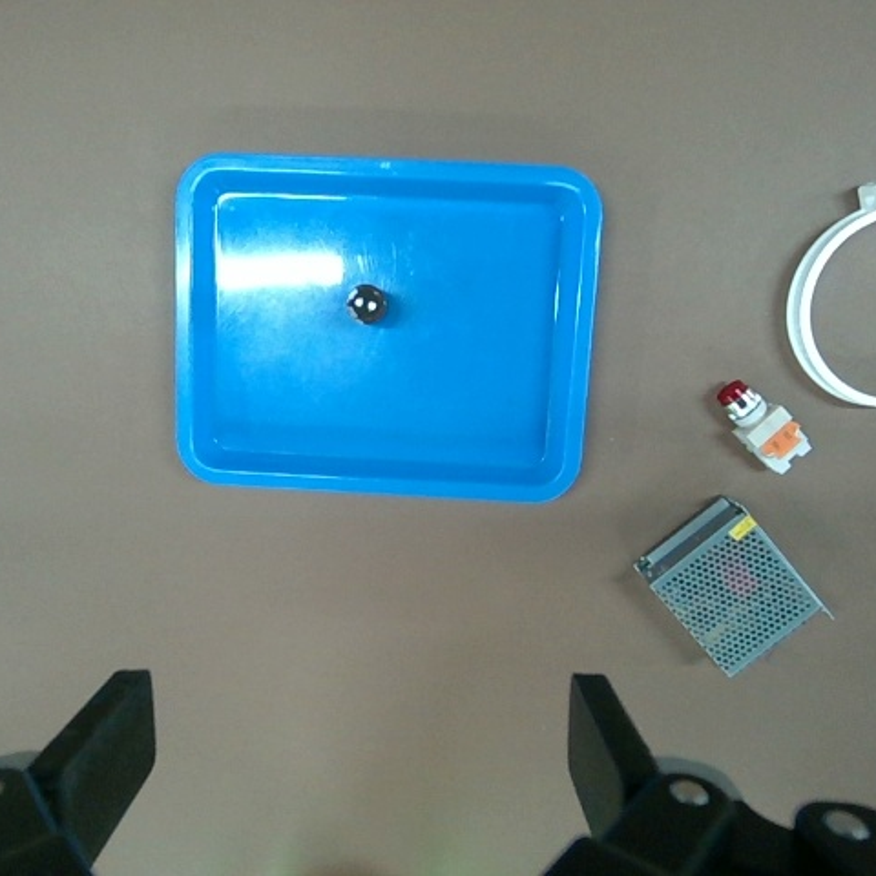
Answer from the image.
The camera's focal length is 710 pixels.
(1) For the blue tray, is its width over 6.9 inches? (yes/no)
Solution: Yes
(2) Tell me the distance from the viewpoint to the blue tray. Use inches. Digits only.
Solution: 23.7
